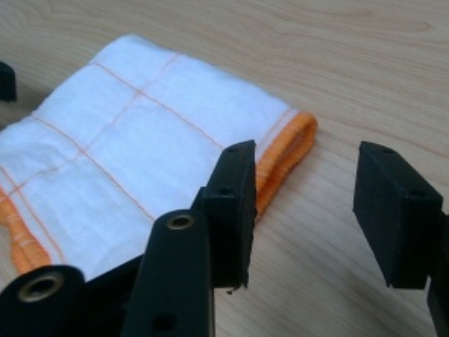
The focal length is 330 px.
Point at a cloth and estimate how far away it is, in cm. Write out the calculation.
Location: (103, 163)
Edges: (15, 264), (245, 82)
Span in the image = √((245 − 15)² + (264 − 82)²) = 293 px
True span ≈ 13.2 cm
Depth = focal length × true span ÷ span in the image = 330 × 13.2 ÷ 293 = 14.9 cm
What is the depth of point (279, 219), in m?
0.150
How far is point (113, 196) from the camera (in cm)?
15.3
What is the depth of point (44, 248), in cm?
14.1
